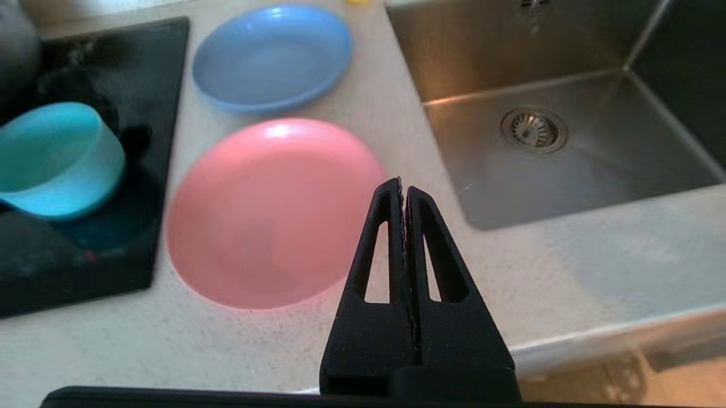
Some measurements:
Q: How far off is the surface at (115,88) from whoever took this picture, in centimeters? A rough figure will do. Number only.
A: 46
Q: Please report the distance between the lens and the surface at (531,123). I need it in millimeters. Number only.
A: 669
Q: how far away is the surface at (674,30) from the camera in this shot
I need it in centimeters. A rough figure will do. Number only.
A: 62
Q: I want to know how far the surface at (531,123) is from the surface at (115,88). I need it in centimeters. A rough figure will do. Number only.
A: 65
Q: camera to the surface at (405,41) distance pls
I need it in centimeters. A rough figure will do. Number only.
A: 60
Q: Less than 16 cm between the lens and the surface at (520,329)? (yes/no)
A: No
